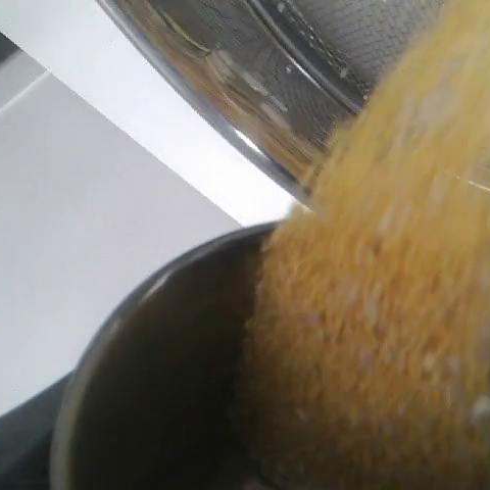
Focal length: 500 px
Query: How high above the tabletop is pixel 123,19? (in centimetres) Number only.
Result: 4.6
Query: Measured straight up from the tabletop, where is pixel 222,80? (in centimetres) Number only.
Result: 3.5
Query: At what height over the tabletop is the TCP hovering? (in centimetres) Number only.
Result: 8.9
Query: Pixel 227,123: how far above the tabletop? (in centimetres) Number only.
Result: 4.4
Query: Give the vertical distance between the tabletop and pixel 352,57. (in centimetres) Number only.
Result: 0.0
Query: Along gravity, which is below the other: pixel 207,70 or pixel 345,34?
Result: pixel 345,34
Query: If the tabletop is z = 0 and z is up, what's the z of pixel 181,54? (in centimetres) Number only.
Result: 3.9
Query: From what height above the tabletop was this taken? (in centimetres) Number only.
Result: 10.3
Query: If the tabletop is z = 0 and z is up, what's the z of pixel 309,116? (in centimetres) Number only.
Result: 2.1
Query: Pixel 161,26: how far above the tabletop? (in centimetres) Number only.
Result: 3.9
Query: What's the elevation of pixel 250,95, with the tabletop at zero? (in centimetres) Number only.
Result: 3.1
